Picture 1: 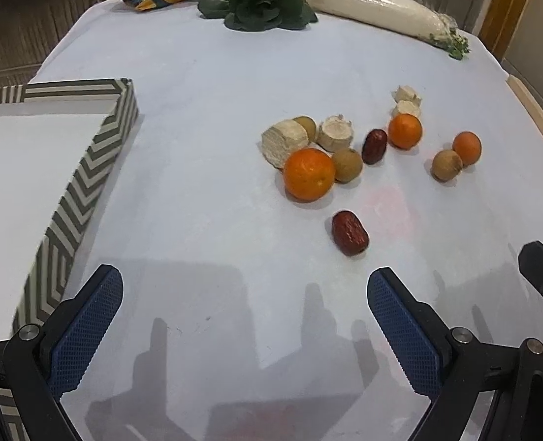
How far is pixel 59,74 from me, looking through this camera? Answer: About 26.5 cm.
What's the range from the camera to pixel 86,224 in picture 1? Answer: Depth: 16.7 cm.
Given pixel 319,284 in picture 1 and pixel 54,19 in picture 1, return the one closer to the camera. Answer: Closer: pixel 319,284 in picture 1
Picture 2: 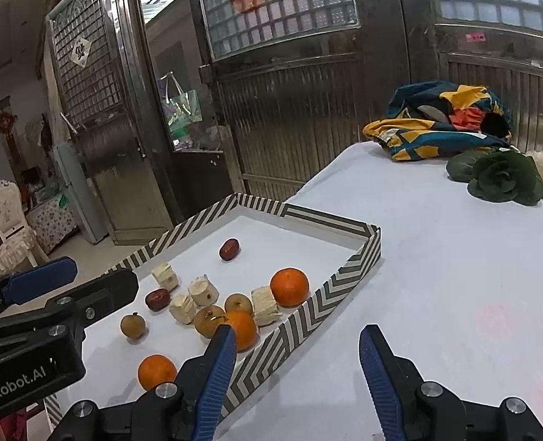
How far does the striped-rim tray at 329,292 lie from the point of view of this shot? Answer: I'd say 22.7 cm.
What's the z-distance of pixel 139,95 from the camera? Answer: Approximately 163.5 cm.
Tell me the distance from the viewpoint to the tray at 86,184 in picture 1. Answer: Roughly 16.0 cm from the viewpoint.
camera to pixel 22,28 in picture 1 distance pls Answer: Around 52.3 cm.
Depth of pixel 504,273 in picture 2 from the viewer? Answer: Its depth is about 22.4 cm.
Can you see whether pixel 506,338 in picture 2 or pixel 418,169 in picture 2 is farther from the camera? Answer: My answer is pixel 418,169 in picture 2.
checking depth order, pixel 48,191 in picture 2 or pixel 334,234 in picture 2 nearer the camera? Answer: Pixel 334,234 in picture 2 is closer to the camera.
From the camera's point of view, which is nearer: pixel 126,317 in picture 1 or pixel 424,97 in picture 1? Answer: Going with pixel 126,317 in picture 1.
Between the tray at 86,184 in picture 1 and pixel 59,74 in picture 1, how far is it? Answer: Approximately 22.8 cm.
